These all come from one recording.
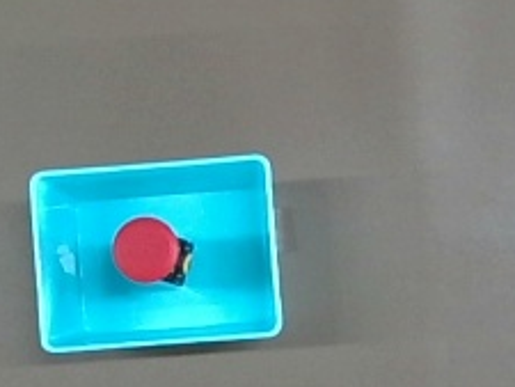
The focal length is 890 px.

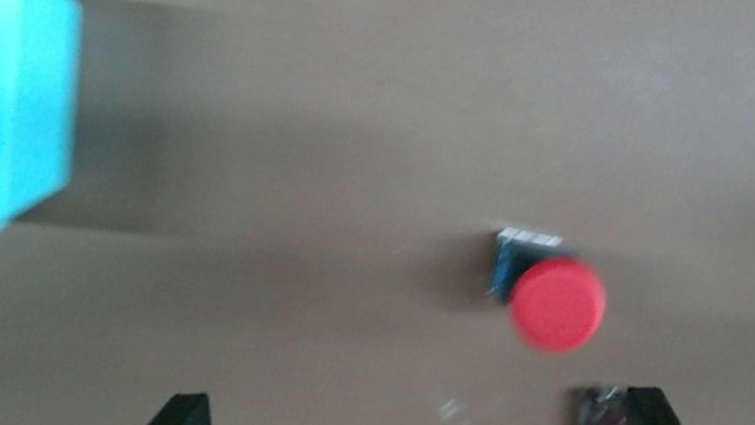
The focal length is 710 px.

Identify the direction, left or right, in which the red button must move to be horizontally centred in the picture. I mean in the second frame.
left
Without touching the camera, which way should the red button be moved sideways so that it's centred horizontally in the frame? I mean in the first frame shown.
right
